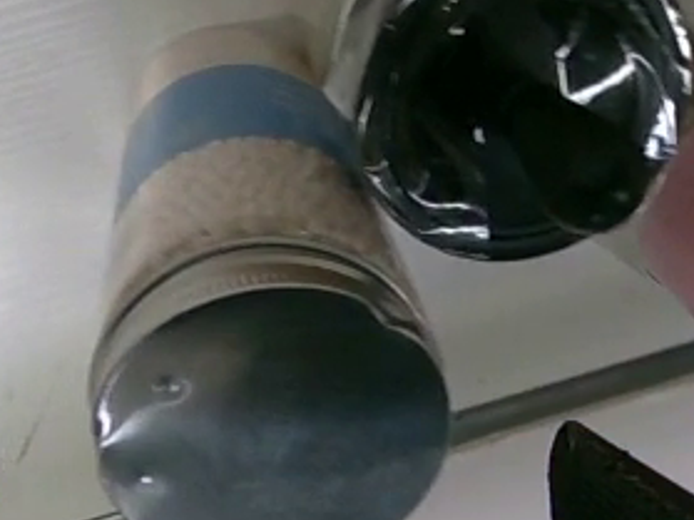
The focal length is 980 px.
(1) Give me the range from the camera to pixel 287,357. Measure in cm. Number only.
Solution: 14.7
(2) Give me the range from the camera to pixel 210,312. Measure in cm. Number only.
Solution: 14.5
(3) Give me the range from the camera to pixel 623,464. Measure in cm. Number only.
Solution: 12.0
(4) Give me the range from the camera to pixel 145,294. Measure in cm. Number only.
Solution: 15.4
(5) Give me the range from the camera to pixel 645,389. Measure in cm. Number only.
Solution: 34.2
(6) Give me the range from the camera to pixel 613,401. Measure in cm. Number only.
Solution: 34.2
